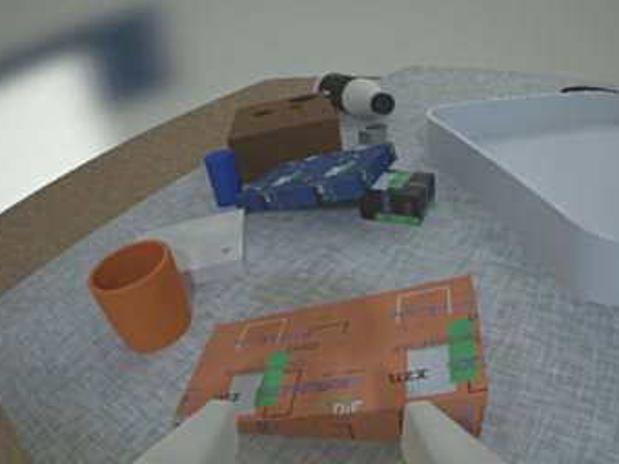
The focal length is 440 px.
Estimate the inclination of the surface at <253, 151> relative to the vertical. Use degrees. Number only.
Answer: 0
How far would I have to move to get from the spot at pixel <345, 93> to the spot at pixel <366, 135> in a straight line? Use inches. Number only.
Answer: 5
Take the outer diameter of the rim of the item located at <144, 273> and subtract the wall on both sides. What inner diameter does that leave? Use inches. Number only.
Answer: 2
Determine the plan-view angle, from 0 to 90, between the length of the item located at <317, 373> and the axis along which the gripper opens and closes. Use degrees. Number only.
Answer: 9
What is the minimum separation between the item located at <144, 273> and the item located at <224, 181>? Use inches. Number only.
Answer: 5
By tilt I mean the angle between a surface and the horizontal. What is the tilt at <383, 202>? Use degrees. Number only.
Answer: 89
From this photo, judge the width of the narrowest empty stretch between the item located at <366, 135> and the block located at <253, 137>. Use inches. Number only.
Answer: 1
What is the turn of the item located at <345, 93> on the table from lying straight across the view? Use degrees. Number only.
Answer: 66
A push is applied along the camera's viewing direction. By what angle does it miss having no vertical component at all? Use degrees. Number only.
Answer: 30
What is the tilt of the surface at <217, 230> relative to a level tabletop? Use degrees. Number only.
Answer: 0
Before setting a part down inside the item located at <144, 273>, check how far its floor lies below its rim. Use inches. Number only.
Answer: 2
